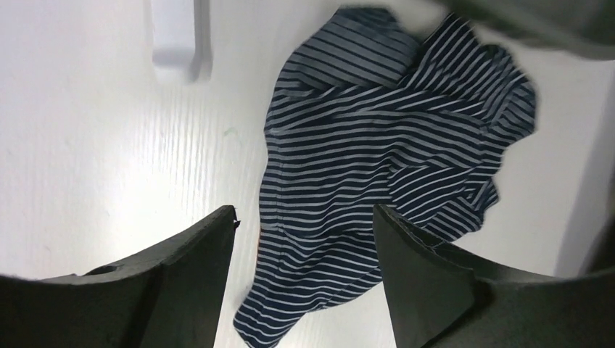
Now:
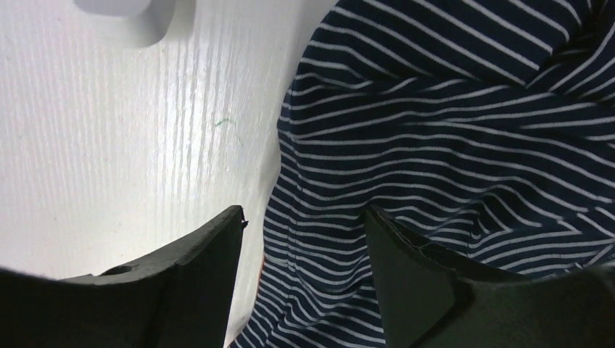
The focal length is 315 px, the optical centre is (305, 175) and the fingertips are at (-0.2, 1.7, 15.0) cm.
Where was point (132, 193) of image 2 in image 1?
[165, 187]
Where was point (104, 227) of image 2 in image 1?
[144, 215]
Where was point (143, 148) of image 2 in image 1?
[175, 153]
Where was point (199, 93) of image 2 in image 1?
[214, 114]
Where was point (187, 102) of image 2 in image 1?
[206, 120]
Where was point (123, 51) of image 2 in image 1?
[171, 88]
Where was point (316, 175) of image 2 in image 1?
[291, 152]
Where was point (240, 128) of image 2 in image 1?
[240, 135]
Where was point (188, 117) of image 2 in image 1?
[206, 130]
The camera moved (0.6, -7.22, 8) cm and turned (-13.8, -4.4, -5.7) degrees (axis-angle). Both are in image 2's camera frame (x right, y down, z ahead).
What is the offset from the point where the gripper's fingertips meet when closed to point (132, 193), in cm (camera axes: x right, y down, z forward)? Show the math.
In image 1: (165, 187)
Lens distortion: small
Corrected for the turn = (165, 187) rotated by (13.8, 4.4, 5.7) degrees = (193, 98)
Shift in y = 98 − 193 = -95 px
Pixels from centre = 98 − 175 = -77 px
Depth = (focal length × move down − pixels from centre × move ahead) / shift = (315 × (-7.22) − (-77) × 8) / (-95) = (-2274.3 − (-616)) / (-95) = -1658.3 / (-95) = 17.5 cm
Right of the camera = (x − centre x) × depth / focal length = (132 − 305) × 17.5 / 315 = -9.6 cm
Down from the camera = (y − centre y) × depth / focal length = (193 − 175) × 17.5 / 315 = 1.0 cm
From the fingertips = (right, down, depth) − fingertips = (-9.6, 1.0, 17.5) − (-0.2, 1.7, 15.0) = (-9.4, -0.7, 2.5) cm
Between the fingers? no
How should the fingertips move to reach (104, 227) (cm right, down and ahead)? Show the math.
In image 1: (144, 215)
Lens distortion: small
Corrected for the turn = (144, 215) rotated by (13.8, 4.4, 5.7) degrees = (174, 124)
Shift in y = 124 − 227 = -103 px
Pixels from centre = 124 − 175 = -51 px
Depth = (focal length × move down − pixels from centre × move ahead) / shift = (315 × (-7.22) − (-51) × 8) / (-103) = (-2274.3 − (-408)) / (-103) = -1866.3 / (-103) = 18.1 cm
Right of the camera ≈ -11.7 cm
Down from the camera ≈ 3.0 cm
From the fingertips = (right, down, depth) − fingertips = (-11.7, 3.0, 18.1) − (-0.2, 1.7, 15.0) = (-11.5, 1.3, 3.1) cm
Between the fingers? no
